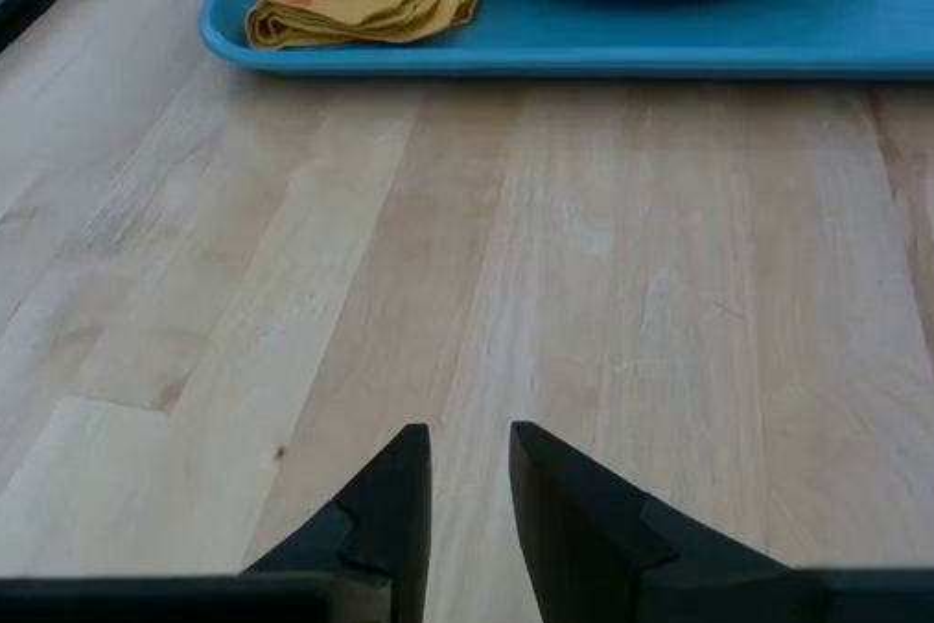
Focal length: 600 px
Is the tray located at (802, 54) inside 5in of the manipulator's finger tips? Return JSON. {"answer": false}
